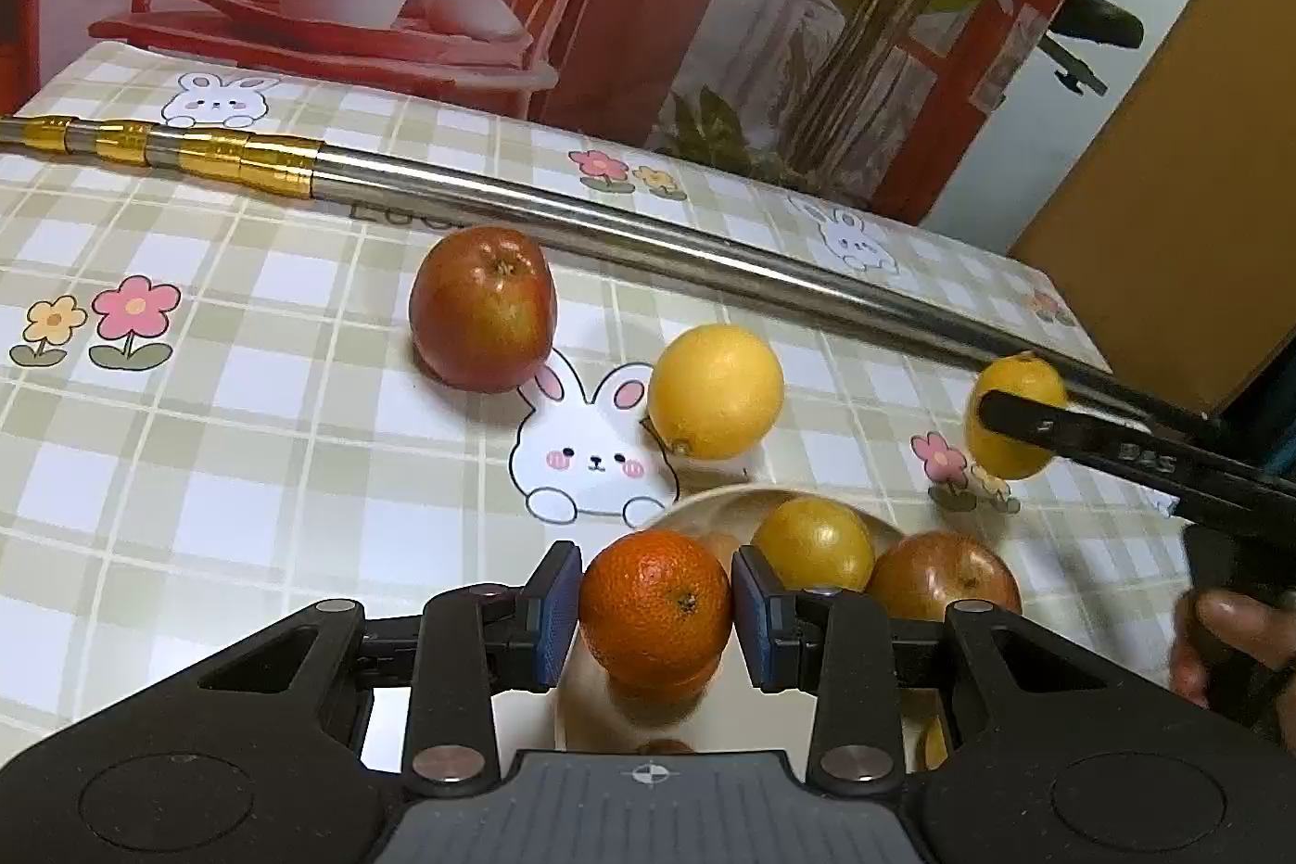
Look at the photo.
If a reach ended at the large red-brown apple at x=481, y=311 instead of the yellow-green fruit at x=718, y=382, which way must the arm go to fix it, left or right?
right
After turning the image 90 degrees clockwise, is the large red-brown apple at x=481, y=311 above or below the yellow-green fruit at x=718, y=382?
above
